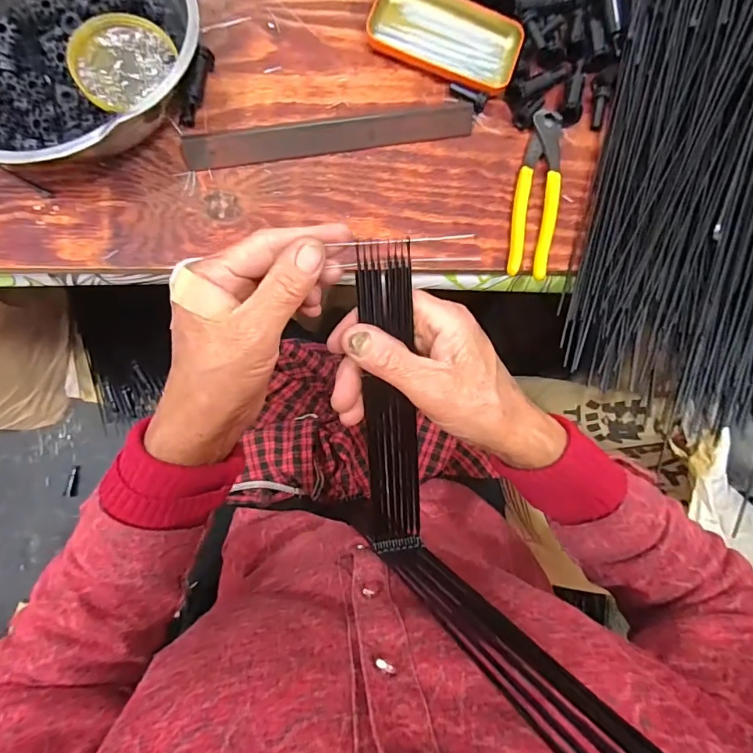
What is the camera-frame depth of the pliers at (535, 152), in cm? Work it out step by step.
Edges: (540, 109), (514, 276)
True span across the view ≈ 16.2 cm
Apparent span = √((540 - 514)² + (276 - 109)²) = 169 px
Focal length ≈ 460 px
Distance from the camera = focal length × true span / apparent span = 460 × 16.2 / 169 = 44.1 cm
